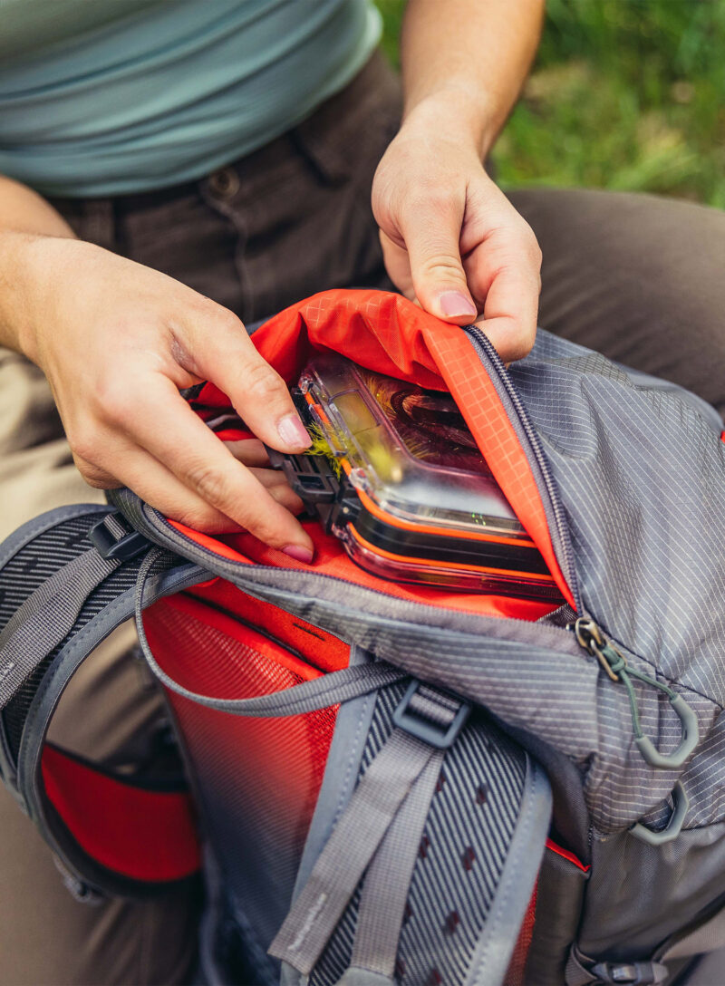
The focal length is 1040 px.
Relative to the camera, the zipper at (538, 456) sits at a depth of 19.5in.
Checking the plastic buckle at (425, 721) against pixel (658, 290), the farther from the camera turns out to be pixel (658, 290).
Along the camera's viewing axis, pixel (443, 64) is 28.3in out.
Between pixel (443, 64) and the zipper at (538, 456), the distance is 14.2in.
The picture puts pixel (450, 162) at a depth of 24.4in.
